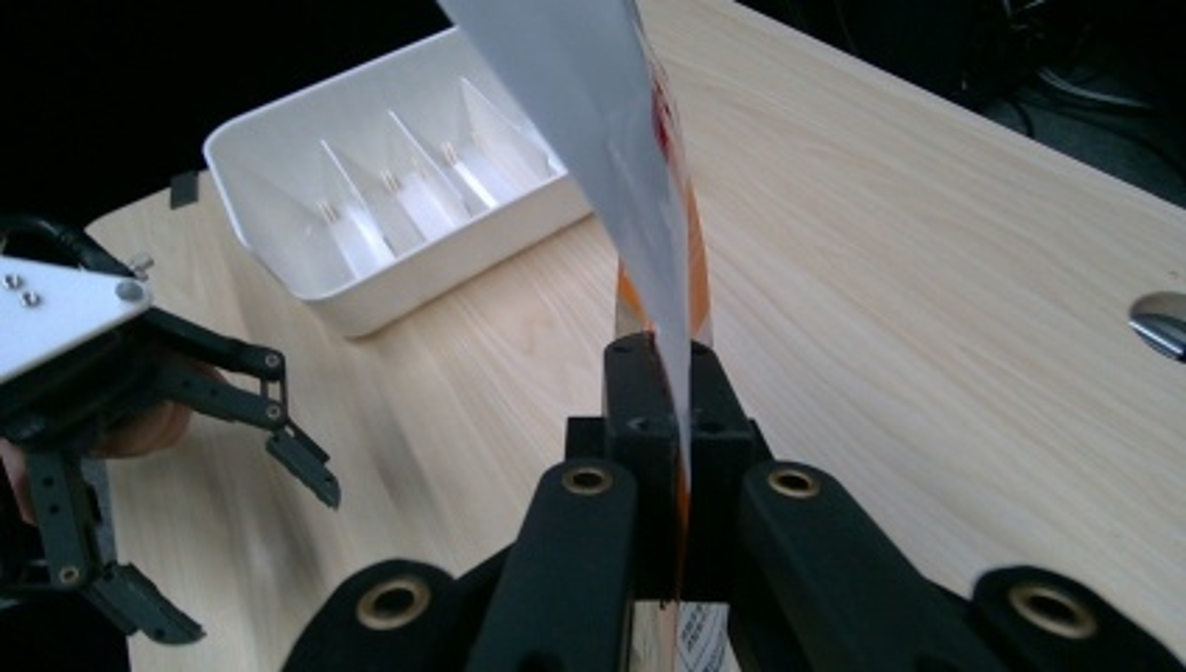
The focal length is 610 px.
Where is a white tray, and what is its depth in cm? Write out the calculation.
Pixel: (393, 180)
Endpoints: (335, 78), (449, 288)
Apparent size = sqrt((449 - 335)**2 + (288 - 78)**2) = 239 px
Actual size ~ 16.1 cm
Distance = focal length * actual size / apparent size = 610 * 16.1 / 239 = 41.1 cm
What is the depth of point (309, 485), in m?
0.252
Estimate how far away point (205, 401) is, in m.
0.246
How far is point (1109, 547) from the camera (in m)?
0.253
